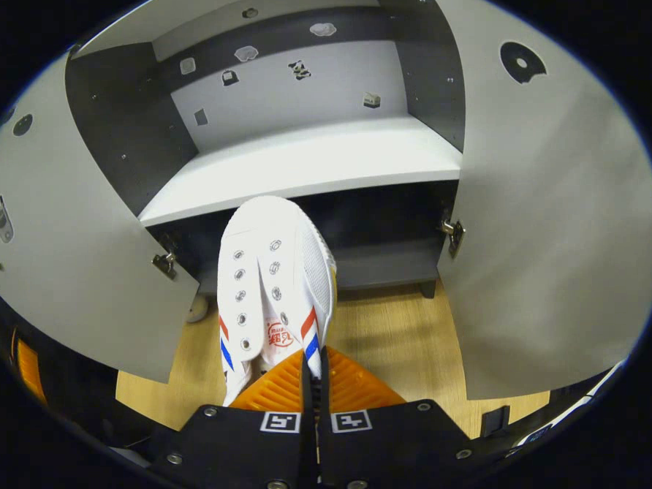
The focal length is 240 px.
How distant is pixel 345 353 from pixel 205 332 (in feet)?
1.156

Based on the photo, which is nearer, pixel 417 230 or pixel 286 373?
pixel 286 373

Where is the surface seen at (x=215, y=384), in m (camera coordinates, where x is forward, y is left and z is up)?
(0.392, 0.243, -0.360)

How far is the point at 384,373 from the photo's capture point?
1.241 feet

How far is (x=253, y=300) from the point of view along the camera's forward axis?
0.135 meters

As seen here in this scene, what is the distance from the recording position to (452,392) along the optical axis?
310 millimetres

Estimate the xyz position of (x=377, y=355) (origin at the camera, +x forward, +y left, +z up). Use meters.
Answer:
(0.409, -0.106, -0.250)

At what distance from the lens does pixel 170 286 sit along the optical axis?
35.5cm

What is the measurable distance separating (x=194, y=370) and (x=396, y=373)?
458mm

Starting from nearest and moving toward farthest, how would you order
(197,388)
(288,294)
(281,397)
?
(281,397), (288,294), (197,388)

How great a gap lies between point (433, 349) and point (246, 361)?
0.410 m

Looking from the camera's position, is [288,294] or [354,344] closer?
[288,294]

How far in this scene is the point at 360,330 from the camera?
0.459 m

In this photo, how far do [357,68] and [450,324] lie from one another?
66.2cm

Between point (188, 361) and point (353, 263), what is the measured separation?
48.9 centimetres

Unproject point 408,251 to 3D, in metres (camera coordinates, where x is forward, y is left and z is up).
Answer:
(0.412, -0.154, -0.015)

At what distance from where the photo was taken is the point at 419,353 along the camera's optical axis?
393 millimetres

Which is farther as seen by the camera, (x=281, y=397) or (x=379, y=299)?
(x=379, y=299)

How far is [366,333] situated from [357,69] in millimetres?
652

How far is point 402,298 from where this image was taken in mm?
494

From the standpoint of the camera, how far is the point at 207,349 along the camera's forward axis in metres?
0.463

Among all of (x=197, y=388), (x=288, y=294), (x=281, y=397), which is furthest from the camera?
(x=197, y=388)

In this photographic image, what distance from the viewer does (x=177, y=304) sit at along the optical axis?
36.5cm
